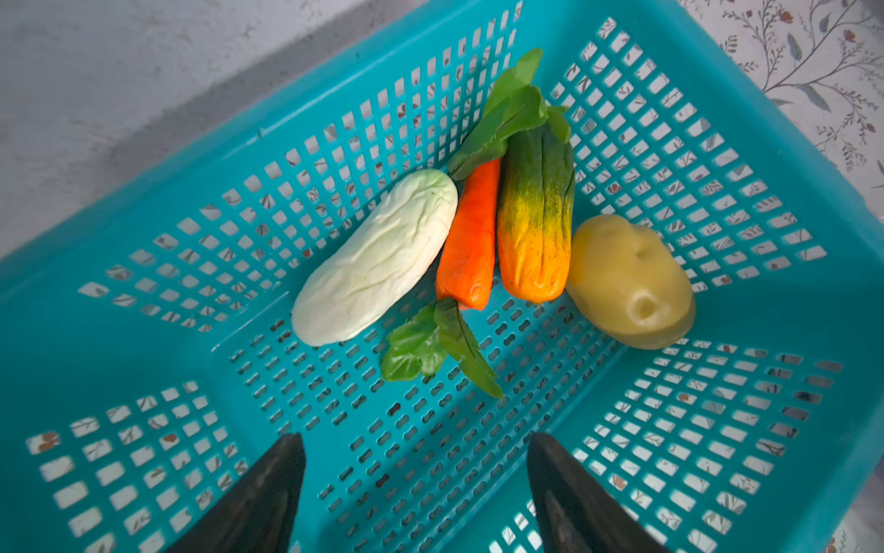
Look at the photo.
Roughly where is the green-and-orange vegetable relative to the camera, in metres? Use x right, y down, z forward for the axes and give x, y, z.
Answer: (0.076, -0.035, 0.196)
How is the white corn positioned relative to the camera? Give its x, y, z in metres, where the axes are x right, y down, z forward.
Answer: (-0.022, -0.008, 0.184)
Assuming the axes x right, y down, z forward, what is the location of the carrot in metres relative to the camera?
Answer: (0.033, -0.025, 0.204)
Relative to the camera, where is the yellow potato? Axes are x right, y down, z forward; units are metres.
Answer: (0.129, 0.002, 0.188)
